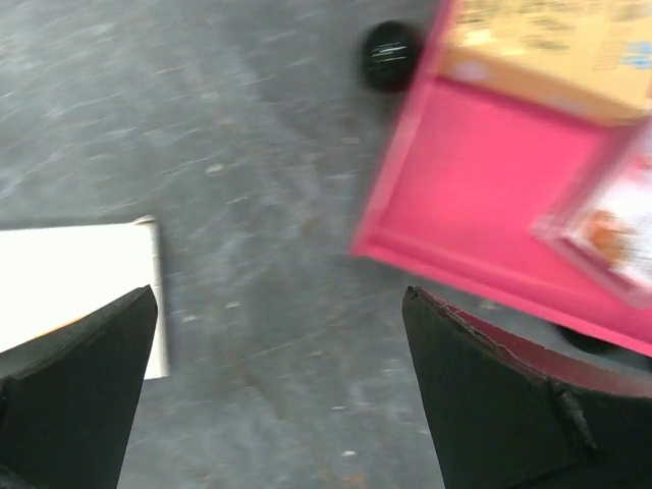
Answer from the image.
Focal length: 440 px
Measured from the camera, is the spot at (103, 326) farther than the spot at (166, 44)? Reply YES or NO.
NO
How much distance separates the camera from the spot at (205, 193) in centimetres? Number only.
22.0
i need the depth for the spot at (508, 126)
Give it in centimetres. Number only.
21.3
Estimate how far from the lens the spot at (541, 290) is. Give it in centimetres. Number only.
21.7
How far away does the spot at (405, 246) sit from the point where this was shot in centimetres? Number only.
21.5
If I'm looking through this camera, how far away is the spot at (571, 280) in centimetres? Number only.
21.6
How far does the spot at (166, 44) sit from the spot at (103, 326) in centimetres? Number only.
15.5
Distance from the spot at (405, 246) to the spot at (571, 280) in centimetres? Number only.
7.7
